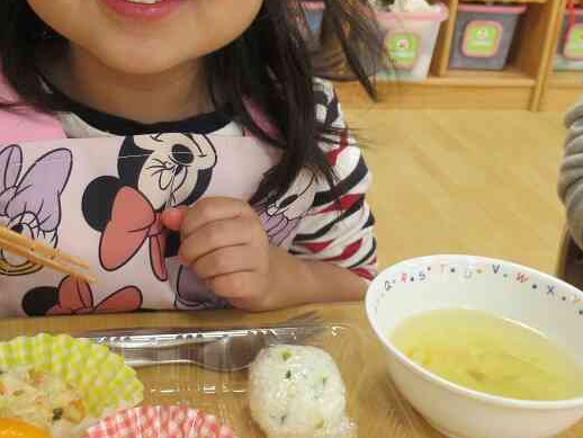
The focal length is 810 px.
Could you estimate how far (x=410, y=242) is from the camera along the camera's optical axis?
2.20 metres

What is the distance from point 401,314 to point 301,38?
0.37 meters

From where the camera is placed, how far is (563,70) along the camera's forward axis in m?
3.45

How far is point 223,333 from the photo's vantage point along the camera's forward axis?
687 millimetres

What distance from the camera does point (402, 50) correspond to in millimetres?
3108

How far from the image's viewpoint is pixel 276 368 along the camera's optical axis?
63 cm

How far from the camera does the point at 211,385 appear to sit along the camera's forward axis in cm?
66

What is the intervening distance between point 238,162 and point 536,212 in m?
1.76

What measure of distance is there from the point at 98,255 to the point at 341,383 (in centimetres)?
35

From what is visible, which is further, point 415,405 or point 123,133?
point 123,133

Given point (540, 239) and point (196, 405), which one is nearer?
point (196, 405)

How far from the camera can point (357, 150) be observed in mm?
984

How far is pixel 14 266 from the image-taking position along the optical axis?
861 millimetres

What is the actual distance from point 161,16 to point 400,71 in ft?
8.39

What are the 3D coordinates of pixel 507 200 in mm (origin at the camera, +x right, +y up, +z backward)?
(658, 59, -2541)

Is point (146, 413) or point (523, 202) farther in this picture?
point (523, 202)

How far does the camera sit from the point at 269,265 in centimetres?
83

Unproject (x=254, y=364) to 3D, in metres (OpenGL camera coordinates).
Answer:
(-0.03, -0.11, -0.65)

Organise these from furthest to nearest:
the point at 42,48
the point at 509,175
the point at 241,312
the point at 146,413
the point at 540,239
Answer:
the point at 509,175 → the point at 540,239 → the point at 42,48 → the point at 241,312 → the point at 146,413

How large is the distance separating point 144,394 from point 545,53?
298 centimetres

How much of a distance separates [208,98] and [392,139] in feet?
6.80

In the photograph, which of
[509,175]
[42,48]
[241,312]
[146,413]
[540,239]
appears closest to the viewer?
[146,413]

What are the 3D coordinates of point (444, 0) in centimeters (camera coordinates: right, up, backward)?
(59, 85, -316)
